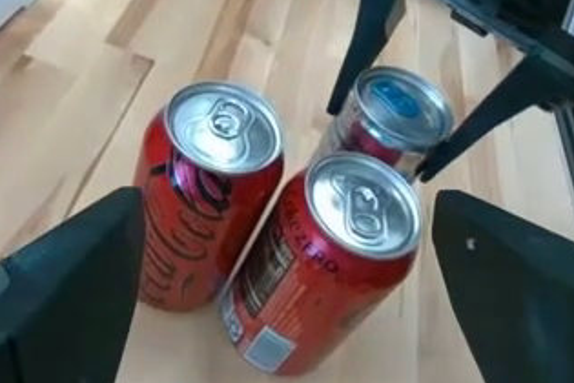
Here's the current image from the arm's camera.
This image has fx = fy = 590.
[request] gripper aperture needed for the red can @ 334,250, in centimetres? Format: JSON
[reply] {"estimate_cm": 5.9}
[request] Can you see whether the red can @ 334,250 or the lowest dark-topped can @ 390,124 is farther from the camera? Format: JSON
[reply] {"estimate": "lowest dark-topped can"}
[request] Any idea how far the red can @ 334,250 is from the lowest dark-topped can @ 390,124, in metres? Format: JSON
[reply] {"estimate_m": 0.073}
